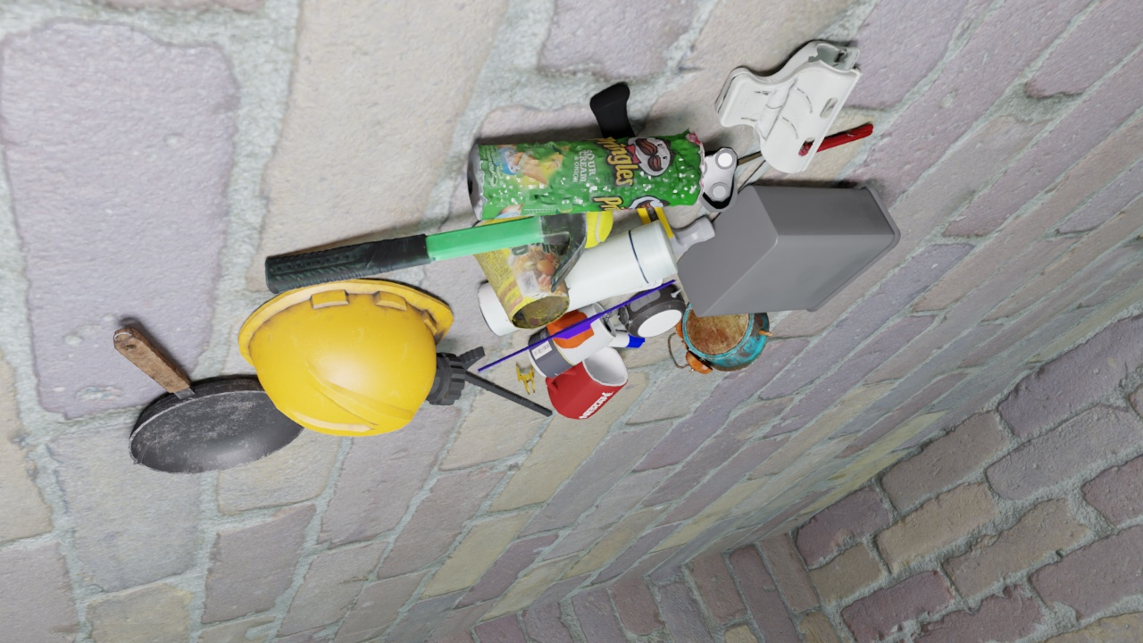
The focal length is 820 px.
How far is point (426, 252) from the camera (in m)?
0.797
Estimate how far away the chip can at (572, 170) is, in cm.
78.7
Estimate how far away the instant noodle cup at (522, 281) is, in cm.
88.6
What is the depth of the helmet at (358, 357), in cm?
93.3
